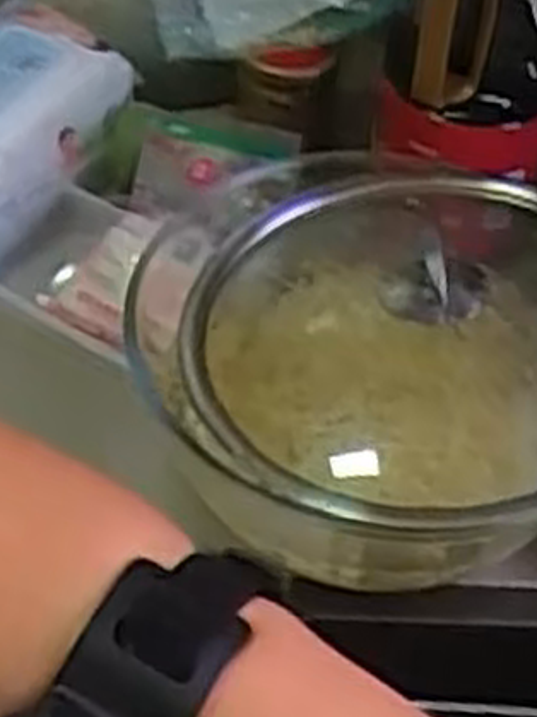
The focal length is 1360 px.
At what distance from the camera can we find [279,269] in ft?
2.536

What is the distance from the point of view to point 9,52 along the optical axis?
2.820 ft

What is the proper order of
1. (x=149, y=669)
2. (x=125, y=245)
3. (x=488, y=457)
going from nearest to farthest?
(x=149, y=669)
(x=488, y=457)
(x=125, y=245)

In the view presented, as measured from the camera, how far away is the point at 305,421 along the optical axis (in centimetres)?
70.4

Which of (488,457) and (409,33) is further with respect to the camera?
(409,33)

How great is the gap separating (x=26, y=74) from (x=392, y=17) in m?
0.231

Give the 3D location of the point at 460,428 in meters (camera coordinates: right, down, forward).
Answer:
(0.102, 0.037, 0.721)

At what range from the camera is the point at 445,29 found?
817 mm

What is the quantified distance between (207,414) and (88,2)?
1.251 ft

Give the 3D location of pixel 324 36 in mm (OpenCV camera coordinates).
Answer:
(36, -207, 866)

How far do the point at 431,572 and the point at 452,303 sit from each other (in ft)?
0.423

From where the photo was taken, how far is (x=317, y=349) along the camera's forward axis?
74.3 centimetres

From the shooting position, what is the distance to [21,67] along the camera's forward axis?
0.851 metres

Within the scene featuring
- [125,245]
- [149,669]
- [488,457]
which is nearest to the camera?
[149,669]

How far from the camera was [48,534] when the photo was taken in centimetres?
35.6

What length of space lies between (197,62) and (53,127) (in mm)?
103

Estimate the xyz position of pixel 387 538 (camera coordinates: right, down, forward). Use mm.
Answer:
(53, 79, 603)

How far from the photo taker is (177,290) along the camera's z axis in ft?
2.639

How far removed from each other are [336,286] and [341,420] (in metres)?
0.093

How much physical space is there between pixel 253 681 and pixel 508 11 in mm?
616

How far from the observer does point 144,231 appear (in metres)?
0.830

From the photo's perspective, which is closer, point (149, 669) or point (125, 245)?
point (149, 669)
